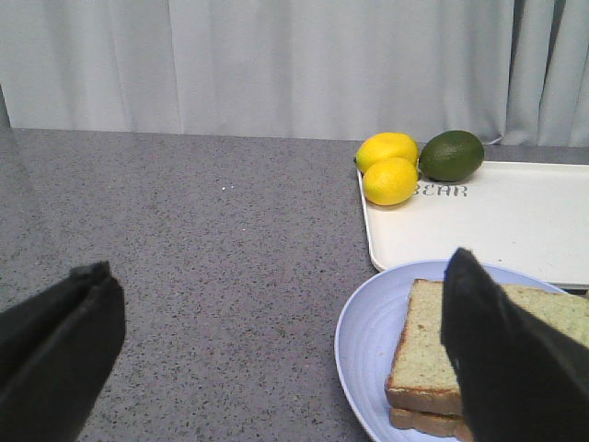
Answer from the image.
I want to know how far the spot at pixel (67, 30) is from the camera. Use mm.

682mm.

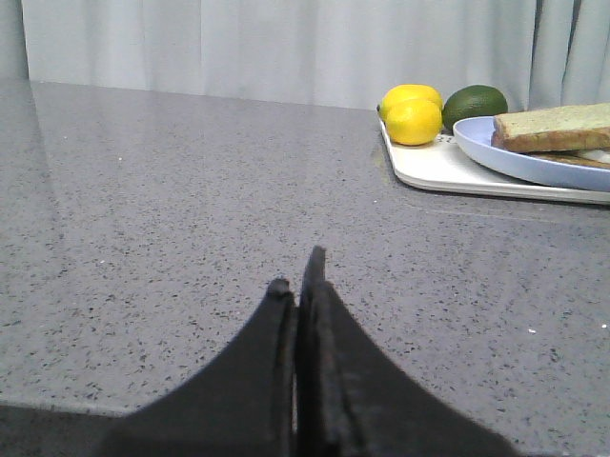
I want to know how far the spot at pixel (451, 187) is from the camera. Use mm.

432mm.

